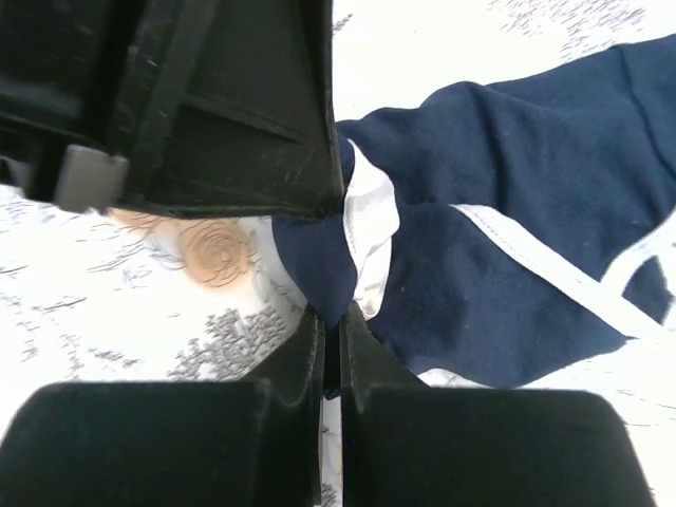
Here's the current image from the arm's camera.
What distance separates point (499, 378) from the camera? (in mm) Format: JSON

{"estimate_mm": 137}

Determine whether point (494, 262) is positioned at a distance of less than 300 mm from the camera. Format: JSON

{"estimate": true}

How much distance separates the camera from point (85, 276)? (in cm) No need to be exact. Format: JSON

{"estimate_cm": 16}

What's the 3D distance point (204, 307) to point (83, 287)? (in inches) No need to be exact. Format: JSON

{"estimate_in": 2}

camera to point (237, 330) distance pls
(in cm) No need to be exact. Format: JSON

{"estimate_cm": 16}

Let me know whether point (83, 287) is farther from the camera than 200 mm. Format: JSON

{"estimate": false}

